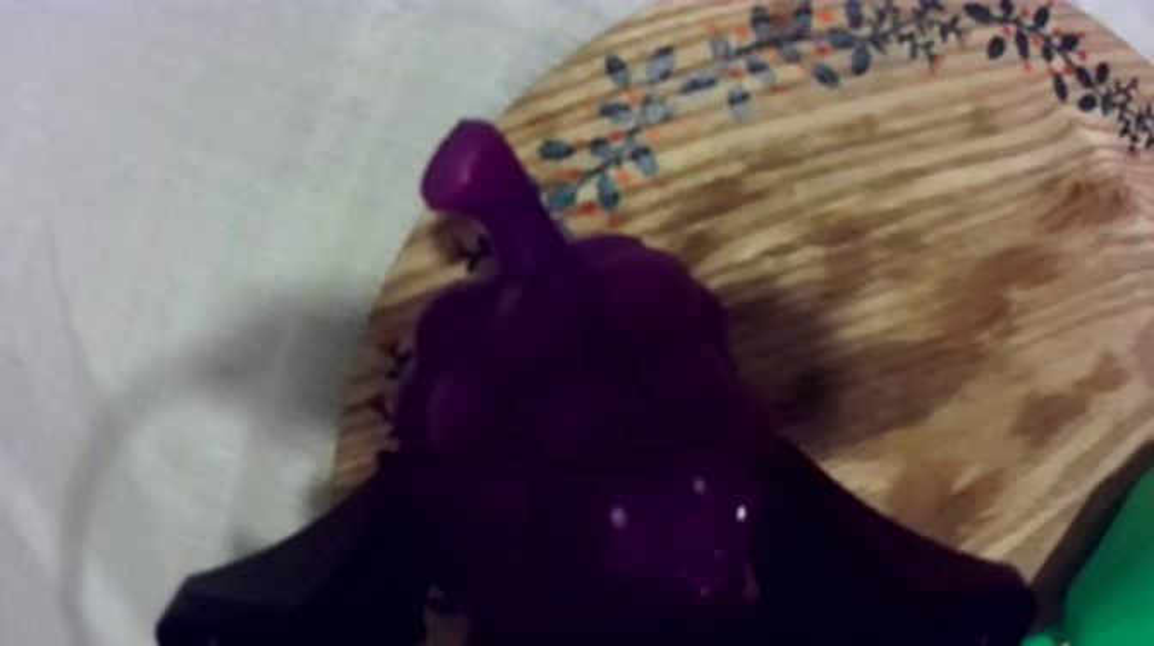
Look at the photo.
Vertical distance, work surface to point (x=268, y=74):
0 centimetres.
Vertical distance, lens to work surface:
16 centimetres.
